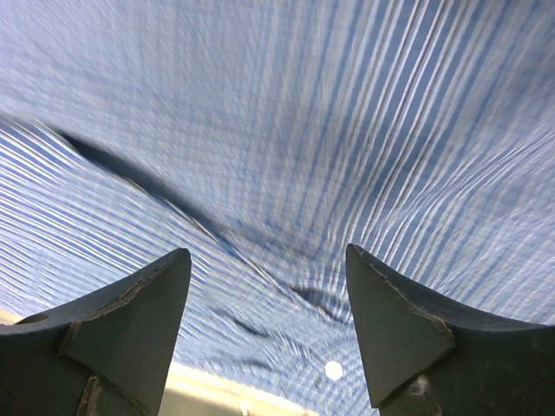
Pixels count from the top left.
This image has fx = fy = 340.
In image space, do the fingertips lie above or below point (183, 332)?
Above
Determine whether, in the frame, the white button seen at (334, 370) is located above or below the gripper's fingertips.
Below
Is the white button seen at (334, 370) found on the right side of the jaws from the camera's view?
Yes
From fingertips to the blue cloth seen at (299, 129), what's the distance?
6.5 cm
